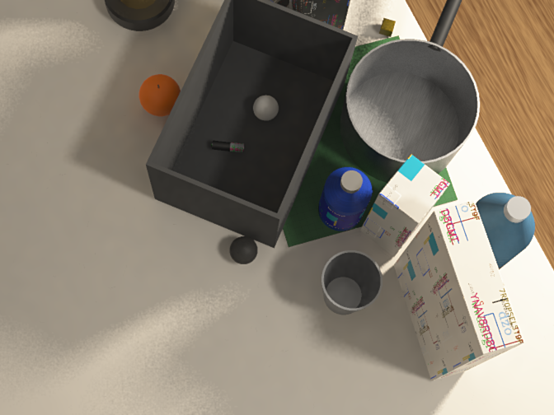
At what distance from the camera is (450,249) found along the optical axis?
118.6cm

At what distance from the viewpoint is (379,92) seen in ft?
5.137

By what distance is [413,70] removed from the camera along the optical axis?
1565mm

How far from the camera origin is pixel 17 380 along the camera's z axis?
1422 mm

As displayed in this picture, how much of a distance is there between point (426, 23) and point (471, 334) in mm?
1626

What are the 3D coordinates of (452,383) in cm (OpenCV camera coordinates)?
(26.2, 26.3, 144.9)

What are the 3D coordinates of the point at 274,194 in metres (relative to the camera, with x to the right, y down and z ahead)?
(-0.004, -0.020, 1.512)

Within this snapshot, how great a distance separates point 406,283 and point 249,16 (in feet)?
1.535

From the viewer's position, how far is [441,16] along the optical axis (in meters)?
1.481

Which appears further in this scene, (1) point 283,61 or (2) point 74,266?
(1) point 283,61

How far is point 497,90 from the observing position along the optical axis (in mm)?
2611

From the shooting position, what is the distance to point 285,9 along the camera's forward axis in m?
1.415

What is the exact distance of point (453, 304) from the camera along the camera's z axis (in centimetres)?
122.0

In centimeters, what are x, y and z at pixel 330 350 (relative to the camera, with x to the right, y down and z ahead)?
(8.0, 21.4, 145.5)

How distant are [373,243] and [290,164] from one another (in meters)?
0.179

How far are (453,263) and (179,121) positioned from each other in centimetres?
46.9

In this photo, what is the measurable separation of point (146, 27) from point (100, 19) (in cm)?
7.9

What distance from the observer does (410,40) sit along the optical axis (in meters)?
1.472

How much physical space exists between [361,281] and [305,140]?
245 millimetres
